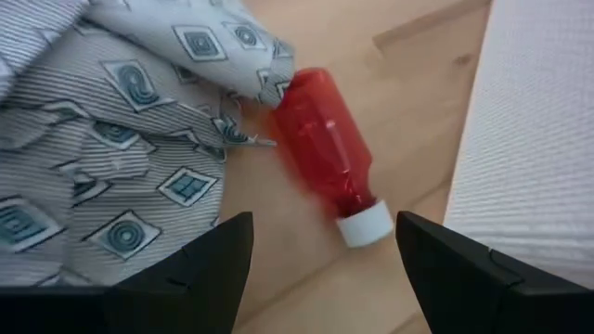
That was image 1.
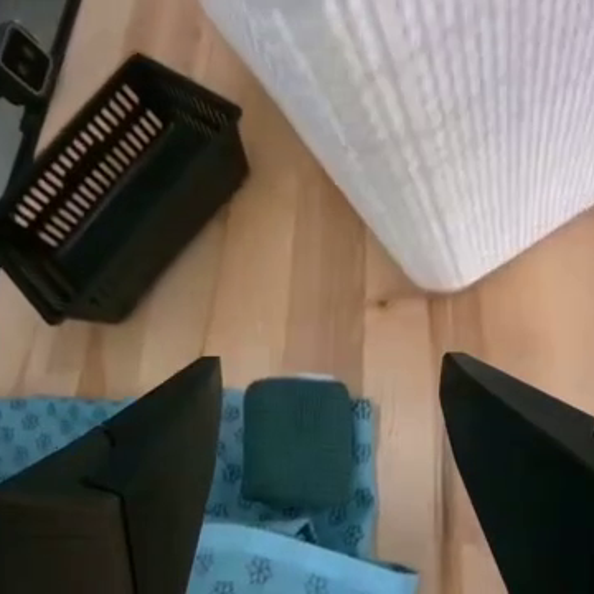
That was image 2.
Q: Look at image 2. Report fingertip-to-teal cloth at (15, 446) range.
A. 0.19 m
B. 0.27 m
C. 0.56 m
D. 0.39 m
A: B.
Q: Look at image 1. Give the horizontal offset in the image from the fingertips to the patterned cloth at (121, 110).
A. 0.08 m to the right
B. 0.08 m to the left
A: B.
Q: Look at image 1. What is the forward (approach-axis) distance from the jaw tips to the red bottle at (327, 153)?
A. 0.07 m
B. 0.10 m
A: A.
